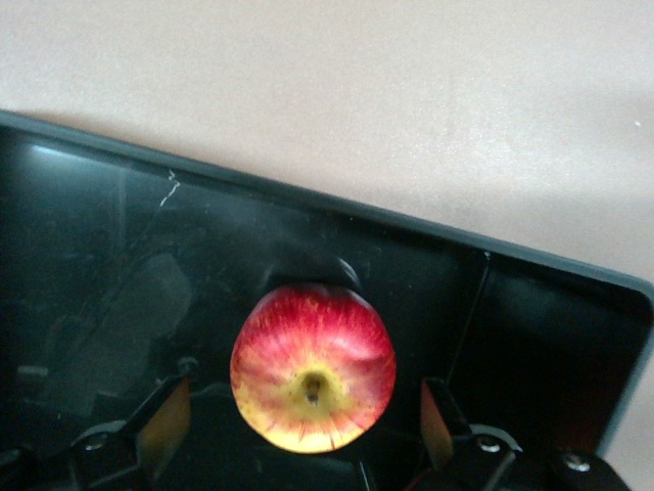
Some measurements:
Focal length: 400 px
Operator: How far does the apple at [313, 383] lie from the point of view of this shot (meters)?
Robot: 0.165
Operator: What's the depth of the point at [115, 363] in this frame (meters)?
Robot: 0.221
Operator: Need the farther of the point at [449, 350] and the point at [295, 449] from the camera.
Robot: point at [449, 350]
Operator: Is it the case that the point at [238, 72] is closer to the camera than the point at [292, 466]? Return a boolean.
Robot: true
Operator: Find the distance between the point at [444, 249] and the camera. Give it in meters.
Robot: 0.221
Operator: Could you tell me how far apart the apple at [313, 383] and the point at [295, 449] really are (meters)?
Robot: 0.032
